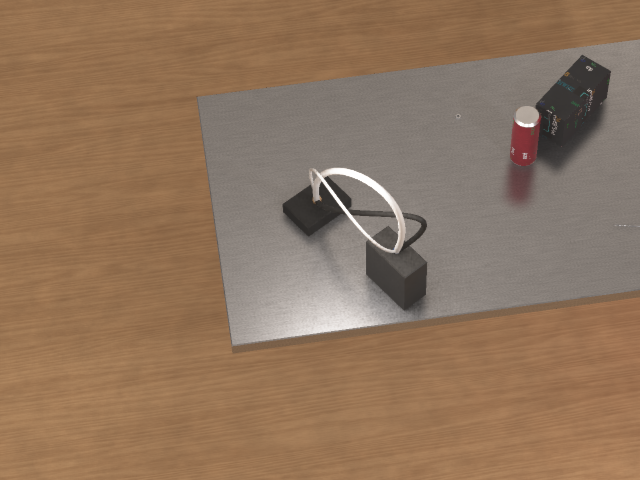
Euclidean the can at (x=525, y=135)–the box at (x=572, y=100): 14 centimeters
the box at (x=572, y=100) distance from viewpoint: 371 centimeters
depth at the can at (x=525, y=135): 364 centimeters
range the point at (x=577, y=430) to the point at (x=514, y=119): 86 centimeters
the point at (x=521, y=38) or the point at (x=577, y=430) in front: the point at (x=577, y=430)
the point at (x=411, y=384) / the point at (x=86, y=41) distance: 131 centimeters
farther from camera (the point at (x=242, y=72) vs the point at (x=514, y=119)): the point at (x=242, y=72)
